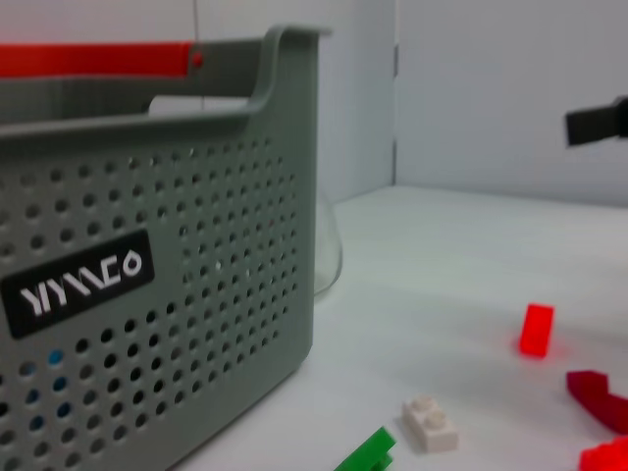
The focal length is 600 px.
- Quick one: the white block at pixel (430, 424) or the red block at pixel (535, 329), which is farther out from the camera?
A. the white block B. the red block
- B. the red block
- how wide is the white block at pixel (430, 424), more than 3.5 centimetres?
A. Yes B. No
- B. No
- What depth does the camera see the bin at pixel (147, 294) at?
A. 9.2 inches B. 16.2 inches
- A. 9.2 inches
